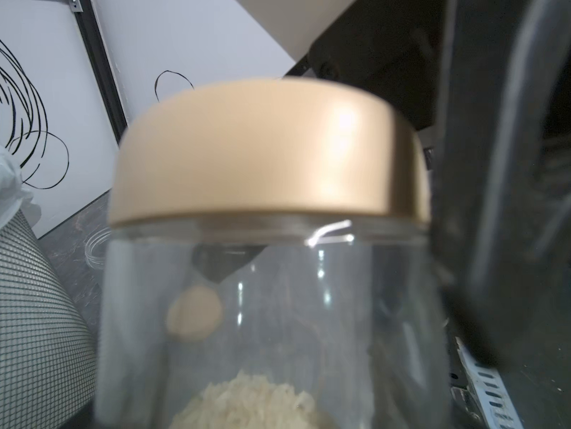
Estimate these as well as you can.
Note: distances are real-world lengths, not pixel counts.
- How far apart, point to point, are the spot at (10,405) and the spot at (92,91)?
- 68.8 cm.
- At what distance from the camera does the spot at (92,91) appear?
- 57.6 cm.
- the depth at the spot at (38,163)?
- 48.0 cm.
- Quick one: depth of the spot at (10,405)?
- 12.4 cm.
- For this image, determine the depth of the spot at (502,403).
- 30.6 cm.
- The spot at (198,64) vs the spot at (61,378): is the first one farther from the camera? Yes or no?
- Yes.
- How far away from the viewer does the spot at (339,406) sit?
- 4.2 cm.
